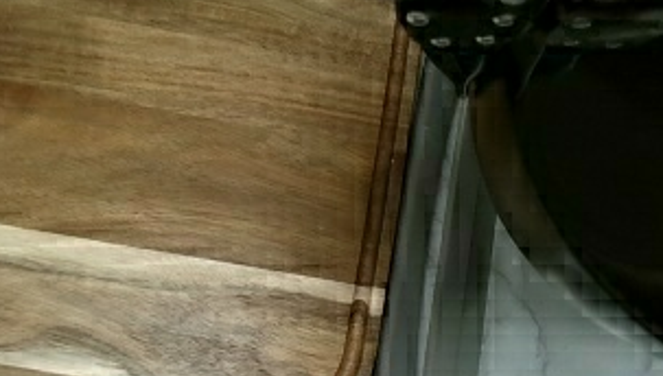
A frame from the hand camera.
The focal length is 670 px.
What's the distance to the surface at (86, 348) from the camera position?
12.7 inches

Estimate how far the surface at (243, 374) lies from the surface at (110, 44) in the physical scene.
7.3 inches

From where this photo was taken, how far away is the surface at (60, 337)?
12.8 inches

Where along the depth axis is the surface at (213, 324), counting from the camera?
12.9 inches

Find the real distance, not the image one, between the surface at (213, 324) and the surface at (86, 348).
2.4 inches

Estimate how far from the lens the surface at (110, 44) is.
14.4 inches

